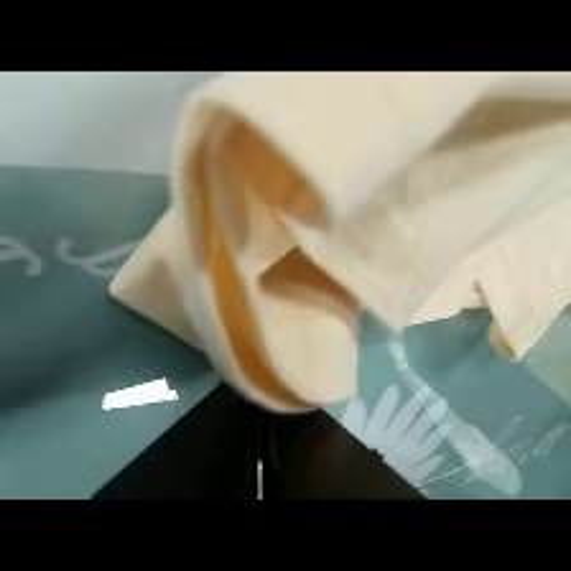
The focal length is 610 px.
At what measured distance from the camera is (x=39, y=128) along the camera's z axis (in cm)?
11.2

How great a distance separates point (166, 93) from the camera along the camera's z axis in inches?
4.83

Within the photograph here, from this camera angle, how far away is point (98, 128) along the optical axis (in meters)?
0.118

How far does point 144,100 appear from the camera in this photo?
12.1cm

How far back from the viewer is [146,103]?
121 mm

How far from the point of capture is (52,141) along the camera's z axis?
114mm

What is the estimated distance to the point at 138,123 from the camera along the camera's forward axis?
12.2 cm

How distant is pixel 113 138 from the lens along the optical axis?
0.394 feet

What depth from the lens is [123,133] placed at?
0.397 feet
